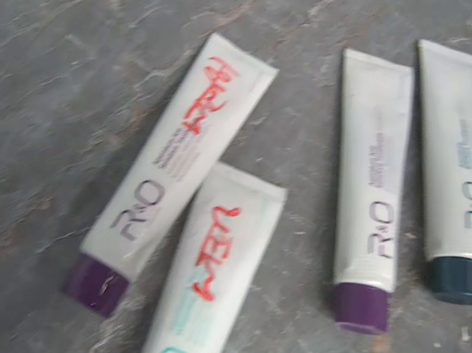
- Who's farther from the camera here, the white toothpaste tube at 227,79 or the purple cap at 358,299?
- The white toothpaste tube.
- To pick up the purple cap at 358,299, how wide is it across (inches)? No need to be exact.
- Around 1 in.
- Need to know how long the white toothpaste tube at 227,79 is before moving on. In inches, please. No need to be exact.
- Around 6 in.
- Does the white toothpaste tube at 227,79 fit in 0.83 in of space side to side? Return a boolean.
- False
